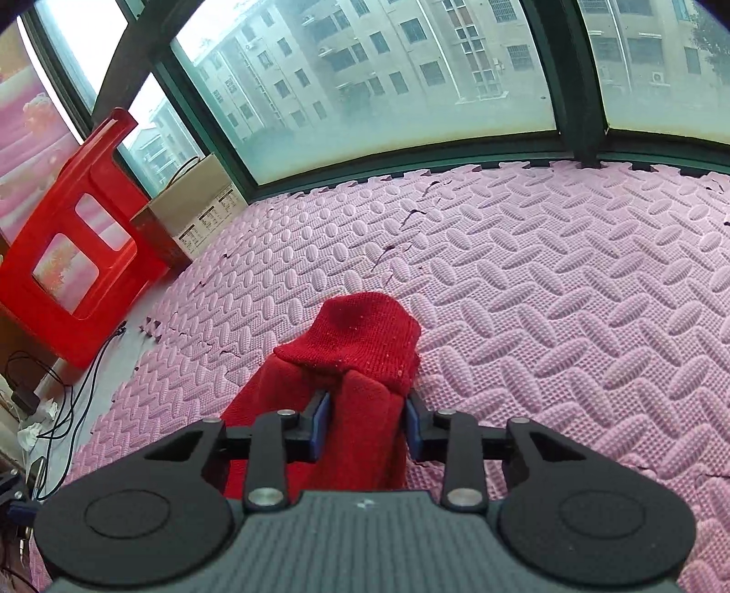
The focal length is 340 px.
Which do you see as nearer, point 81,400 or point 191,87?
point 81,400

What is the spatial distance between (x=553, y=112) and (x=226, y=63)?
20.05 inches

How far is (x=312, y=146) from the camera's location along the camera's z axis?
50.5 centimetres

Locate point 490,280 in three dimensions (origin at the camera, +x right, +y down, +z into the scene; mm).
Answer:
(82, -23, 209)

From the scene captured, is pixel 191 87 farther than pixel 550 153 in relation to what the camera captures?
Yes

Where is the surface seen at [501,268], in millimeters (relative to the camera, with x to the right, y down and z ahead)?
(92, -31, 212)

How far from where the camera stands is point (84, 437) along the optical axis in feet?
1.053

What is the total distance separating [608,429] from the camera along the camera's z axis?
0.380 feet

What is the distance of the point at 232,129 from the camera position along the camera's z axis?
1.806 ft

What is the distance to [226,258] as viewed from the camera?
46.1 centimetres

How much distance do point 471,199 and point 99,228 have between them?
107.1 cm

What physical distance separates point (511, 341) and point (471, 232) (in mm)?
115

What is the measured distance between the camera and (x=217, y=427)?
0.263 ft

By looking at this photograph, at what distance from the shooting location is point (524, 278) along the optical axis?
7.80 inches

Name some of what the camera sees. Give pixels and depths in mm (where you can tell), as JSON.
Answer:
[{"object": "cardboard box", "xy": [190, 214], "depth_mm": 533}, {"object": "cuff", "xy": [360, 337], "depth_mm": 143}, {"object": "red plastic stool", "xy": [68, 256]}]

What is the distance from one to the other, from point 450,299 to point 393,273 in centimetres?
6.1

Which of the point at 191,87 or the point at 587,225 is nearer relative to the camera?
the point at 587,225

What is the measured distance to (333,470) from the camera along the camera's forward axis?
0.379 feet
